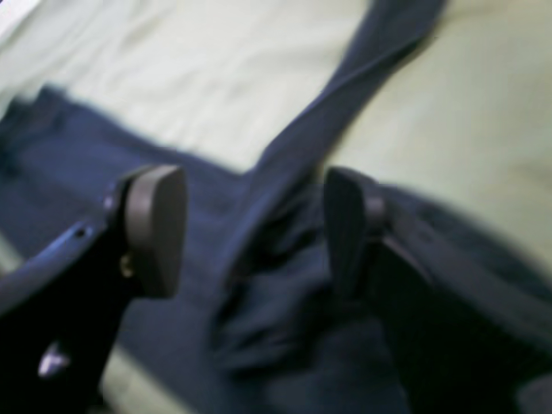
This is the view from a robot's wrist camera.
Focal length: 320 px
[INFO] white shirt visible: no
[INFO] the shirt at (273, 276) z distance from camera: 22.7 cm
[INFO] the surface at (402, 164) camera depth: 24.3 cm
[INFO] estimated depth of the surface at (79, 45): 42.6 cm
